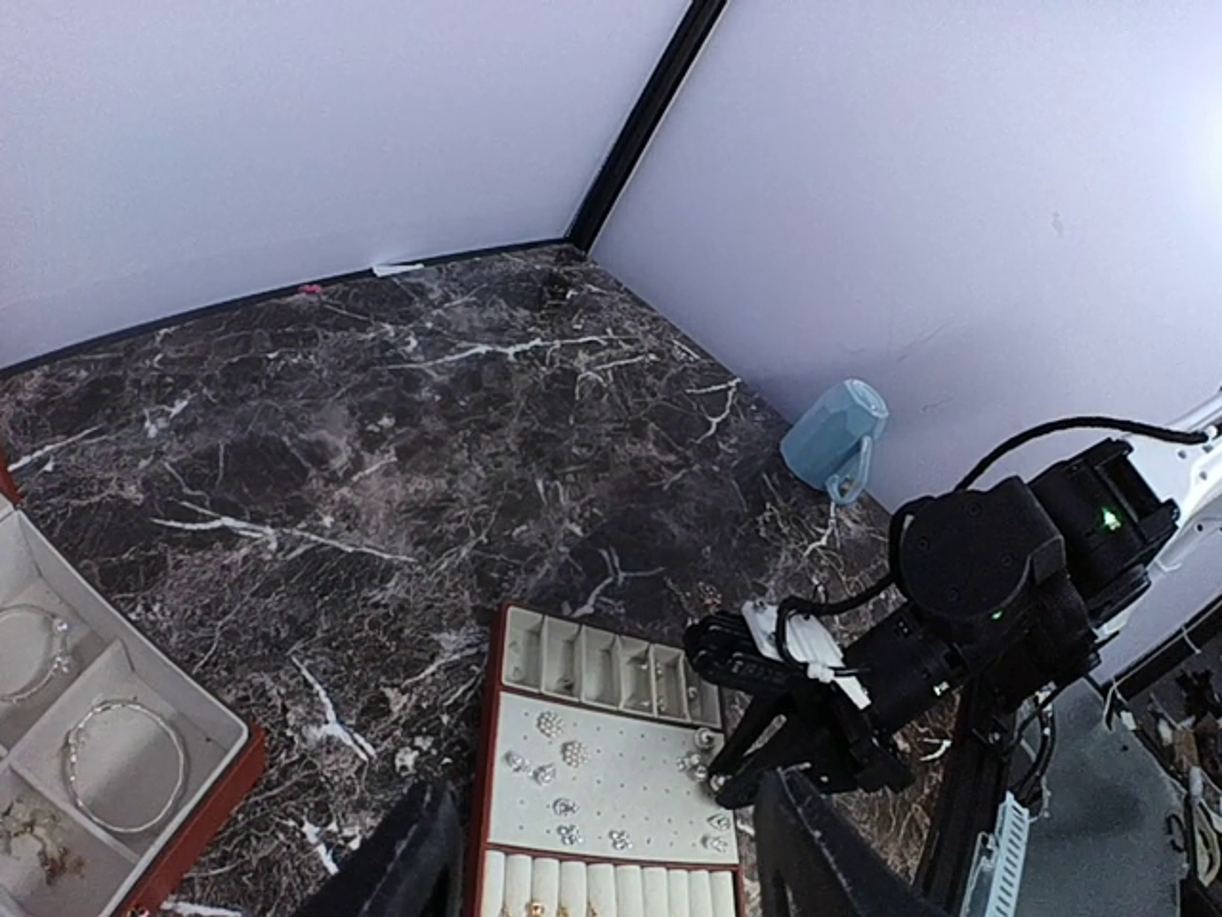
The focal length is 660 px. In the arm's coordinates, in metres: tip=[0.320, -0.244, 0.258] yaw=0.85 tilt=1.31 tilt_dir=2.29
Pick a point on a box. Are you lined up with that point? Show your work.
Box: pixel (125, 736)
Where the gripper would land if lowered vertically: below the image
Gap right in the image ≈ -0.143 m
Gap up in the image ≈ 0.062 m
Image right, in the arm's axes = (cos(yaw), sin(yaw)) = (cos(0.85), sin(0.85)) = (0.660, 0.751)
Image up, in the arm's axes = (-sin(yaw), cos(yaw)) = (-0.751, 0.660)
Move = gap right × image right + gap up × image up = -0.143 × (0.660, 0.751) + 0.062 × (-0.751, 0.660) = (-0.141, -0.066) m
Target = tip + move = (0.320, -0.244) + (-0.141, -0.066) = (0.179, -0.310) m
Distance to move = √((-0.141)² + (-0.066)²) = 0.156 m
Lined up (within 0.02 m)? 0.156 ≥ 0.02, so no
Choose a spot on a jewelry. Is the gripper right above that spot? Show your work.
Jewelry: pixel (73, 744)
Where the gripper would land if lowered vertically: below the image
Gap right in the image ≈ -0.165 m
Gap up in the image ≈ 0.045 m
Image right, in the arm's axes = (cos(yaw), sin(yaw)) = (cos(0.85), sin(0.85)) = (0.660, 0.751)
Image up, in the arm's axes = (-sin(yaw), cos(yaw)) = (-0.751, 0.660)
Move = gap right × image right + gap up × image up = -0.165 × (0.660, 0.751) + 0.045 × (-0.751, 0.660) = (-0.143, -0.094) m
Target = tip + move = (0.320, -0.244) + (-0.143, -0.094) = (0.177, -0.338) m
Distance to move = √((-0.143)² + (-0.094)²) = 0.171 m
Lined up (within 0.02 m)? 0.171 ≥ 0.02, so no
